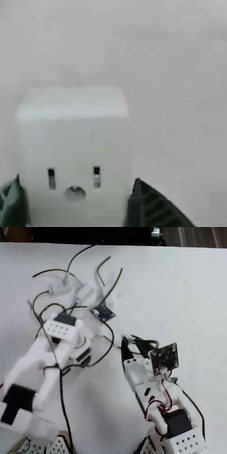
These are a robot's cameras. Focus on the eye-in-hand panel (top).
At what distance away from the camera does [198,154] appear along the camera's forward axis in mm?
148

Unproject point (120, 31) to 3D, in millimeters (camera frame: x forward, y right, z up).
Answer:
(129, 2, 25)

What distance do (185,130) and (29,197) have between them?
5.8cm

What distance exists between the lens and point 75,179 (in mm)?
112

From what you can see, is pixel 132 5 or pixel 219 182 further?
pixel 219 182

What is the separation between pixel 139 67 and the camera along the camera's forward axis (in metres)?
0.134

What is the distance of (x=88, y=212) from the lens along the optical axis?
11.7 centimetres

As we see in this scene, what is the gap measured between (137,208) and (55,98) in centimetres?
3.7

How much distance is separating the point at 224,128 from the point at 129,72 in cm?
3.8

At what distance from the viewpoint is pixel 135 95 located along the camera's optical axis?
13.7cm

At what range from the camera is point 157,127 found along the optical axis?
0.142 meters

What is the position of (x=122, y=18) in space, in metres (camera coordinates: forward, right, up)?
(0.127, 0.003, 0.029)

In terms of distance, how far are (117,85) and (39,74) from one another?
2.5 centimetres

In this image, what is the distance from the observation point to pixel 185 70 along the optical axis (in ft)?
0.446

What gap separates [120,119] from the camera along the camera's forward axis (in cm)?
10.7

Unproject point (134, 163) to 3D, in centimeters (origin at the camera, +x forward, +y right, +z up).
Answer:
(14.7, 0.7, -1.7)

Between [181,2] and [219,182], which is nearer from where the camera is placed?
[181,2]

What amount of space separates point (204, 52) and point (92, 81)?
0.035 metres

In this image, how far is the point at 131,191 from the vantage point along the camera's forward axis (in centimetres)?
11.8

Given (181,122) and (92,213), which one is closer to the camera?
(92,213)
